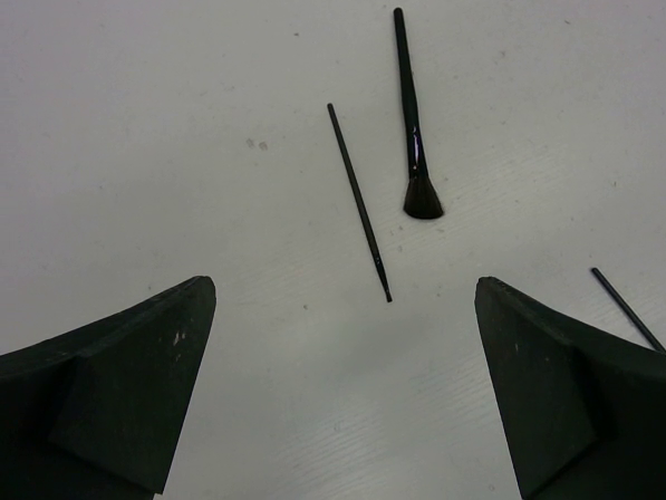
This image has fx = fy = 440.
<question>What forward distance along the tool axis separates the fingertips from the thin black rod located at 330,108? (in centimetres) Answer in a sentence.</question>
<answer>The approach depth from the fingertips to the thin black rod located at 330,108 is about 21.8 centimetres.</answer>
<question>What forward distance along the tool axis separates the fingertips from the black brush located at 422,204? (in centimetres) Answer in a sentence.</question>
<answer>The approach depth from the fingertips to the black brush located at 422,204 is about 14.6 centimetres.</answer>
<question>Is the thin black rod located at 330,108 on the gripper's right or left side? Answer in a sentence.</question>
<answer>The lateral correction needed for the thin black rod located at 330,108 is to the left.</answer>
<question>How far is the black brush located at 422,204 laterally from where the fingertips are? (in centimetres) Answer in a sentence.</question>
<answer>The lateral offset of the black brush located at 422,204 from the gripper fingertips is 5.3 centimetres right.</answer>
